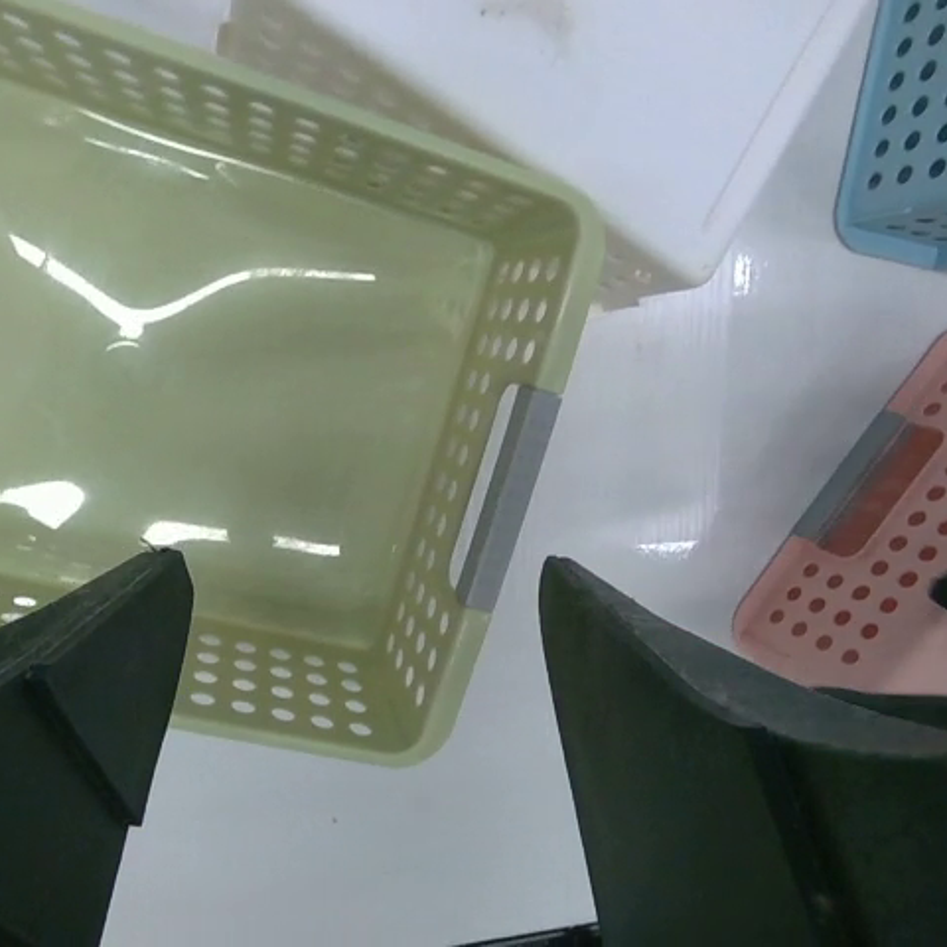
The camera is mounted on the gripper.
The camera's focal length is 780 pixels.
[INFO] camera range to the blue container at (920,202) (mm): 333
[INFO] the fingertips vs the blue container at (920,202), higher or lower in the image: lower
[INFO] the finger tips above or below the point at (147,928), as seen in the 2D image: above
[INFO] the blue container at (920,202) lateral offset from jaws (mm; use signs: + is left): -236
